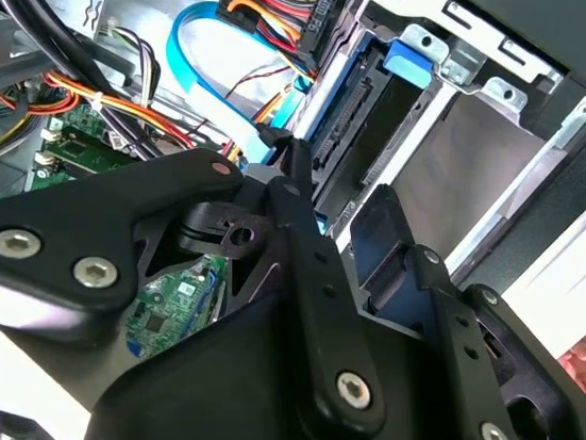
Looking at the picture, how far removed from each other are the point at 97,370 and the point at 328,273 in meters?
0.045

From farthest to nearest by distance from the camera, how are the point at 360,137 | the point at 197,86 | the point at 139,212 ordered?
the point at 360,137, the point at 197,86, the point at 139,212

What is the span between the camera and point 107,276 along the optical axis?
0.221 ft

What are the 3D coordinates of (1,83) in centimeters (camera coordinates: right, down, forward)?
(-15.4, -7.2, 22.4)

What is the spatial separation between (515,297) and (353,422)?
0.390 meters

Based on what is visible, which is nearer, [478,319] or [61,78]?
[478,319]

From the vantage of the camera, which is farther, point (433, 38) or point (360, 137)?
point (360, 137)

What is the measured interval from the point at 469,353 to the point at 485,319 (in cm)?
2.8

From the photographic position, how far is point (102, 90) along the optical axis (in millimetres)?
213

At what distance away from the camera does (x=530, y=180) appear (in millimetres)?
152

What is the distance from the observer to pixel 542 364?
9.7 cm

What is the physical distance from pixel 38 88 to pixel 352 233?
0.241m

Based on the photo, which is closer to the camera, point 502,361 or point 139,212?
point 139,212

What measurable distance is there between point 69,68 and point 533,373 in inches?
8.83

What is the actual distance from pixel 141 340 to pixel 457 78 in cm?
37.5

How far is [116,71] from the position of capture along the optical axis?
293 millimetres

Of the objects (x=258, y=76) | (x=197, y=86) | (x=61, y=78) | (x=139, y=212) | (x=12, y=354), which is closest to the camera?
(x=12, y=354)

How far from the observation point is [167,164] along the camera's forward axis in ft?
0.332

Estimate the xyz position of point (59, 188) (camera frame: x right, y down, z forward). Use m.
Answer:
(-0.043, -0.006, 0.079)

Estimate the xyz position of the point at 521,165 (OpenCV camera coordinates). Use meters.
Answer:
(0.088, -0.021, 0.158)

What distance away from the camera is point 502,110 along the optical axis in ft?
0.510

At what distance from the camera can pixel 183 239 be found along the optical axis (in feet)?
0.349

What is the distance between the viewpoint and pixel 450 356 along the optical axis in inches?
3.21
